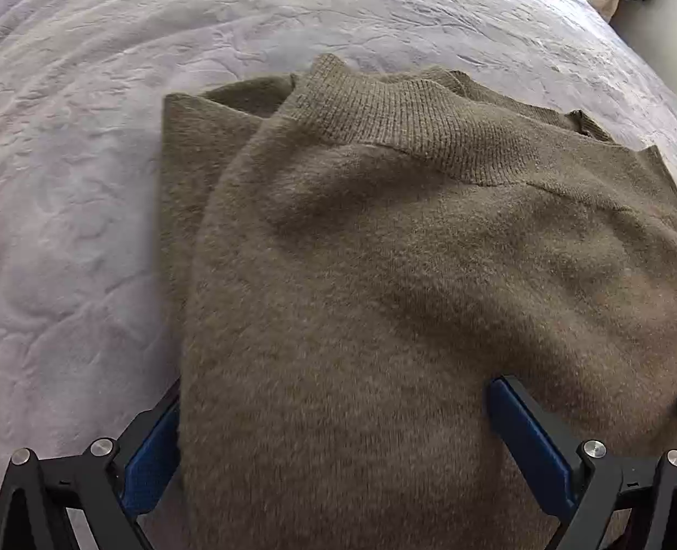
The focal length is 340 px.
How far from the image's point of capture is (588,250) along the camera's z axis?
0.134 metres

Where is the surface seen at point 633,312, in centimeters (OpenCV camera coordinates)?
(15.1, 1.9, 12.3)

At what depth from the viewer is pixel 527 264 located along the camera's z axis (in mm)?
124

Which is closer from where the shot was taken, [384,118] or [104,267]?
[104,267]

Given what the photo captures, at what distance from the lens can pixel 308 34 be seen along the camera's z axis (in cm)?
19.3

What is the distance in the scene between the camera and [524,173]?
14.4 centimetres

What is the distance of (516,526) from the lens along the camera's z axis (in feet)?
0.283

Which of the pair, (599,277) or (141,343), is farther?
(599,277)

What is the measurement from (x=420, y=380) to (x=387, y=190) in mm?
70

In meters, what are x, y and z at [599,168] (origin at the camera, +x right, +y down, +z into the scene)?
(0.179, -0.074, 0.173)

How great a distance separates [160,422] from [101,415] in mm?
41

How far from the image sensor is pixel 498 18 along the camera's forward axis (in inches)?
11.32

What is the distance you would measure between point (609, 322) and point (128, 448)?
192 mm

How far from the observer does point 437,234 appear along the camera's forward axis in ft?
0.391

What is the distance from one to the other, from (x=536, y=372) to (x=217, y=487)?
116 millimetres

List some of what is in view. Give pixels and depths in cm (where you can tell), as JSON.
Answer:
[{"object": "lavender bedspread", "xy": [44, 179]}, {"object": "olive-brown knit sweater", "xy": [398, 288], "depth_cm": 11.1}]

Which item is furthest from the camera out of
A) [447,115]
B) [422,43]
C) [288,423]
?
[422,43]

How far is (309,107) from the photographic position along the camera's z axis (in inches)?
5.20
